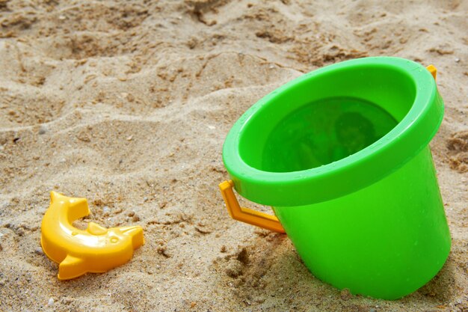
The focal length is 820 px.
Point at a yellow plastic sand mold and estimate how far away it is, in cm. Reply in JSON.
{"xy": [84, 242], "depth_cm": 70.9}
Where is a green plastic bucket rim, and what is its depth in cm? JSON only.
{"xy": [350, 164], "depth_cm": 56.9}
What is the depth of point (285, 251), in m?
0.717
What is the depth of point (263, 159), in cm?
70.7
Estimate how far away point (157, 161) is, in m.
0.849
